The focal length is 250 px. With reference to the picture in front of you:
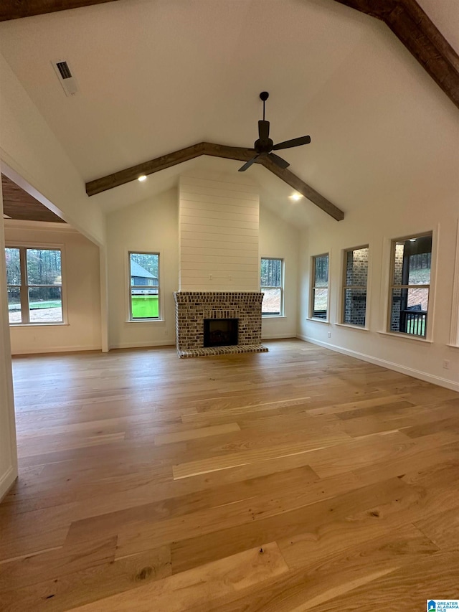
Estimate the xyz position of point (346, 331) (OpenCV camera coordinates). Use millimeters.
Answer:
(2467, 528, 5285)

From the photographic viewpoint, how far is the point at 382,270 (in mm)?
4449

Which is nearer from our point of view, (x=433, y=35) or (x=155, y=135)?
(x=433, y=35)

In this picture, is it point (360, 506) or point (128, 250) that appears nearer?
point (360, 506)

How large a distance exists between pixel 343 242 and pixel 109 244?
510 centimetres

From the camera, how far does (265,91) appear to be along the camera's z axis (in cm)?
317

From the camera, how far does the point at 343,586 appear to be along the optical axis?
115 cm

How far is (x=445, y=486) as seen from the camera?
69.0 inches

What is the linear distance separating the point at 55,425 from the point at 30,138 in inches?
104

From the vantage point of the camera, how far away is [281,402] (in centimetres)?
299

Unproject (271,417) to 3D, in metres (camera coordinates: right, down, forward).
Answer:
(0.44, 1.18, 2.66)

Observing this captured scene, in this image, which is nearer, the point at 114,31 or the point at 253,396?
the point at 114,31

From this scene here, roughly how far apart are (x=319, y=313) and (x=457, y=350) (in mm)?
3130

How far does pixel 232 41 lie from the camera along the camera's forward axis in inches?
96.7

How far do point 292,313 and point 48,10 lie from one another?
6.48 m

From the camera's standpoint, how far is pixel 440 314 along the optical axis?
358 cm

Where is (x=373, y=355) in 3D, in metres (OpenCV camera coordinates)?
(2.66, 0.92, 4.66)

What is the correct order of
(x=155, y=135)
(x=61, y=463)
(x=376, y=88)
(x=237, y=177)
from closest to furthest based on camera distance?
(x=61, y=463) < (x=376, y=88) < (x=155, y=135) < (x=237, y=177)

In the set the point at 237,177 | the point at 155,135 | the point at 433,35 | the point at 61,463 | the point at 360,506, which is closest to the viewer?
the point at 360,506

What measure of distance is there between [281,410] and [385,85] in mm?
3886

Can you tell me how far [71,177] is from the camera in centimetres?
326

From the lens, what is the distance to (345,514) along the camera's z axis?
1532 mm

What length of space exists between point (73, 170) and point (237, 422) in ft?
12.4
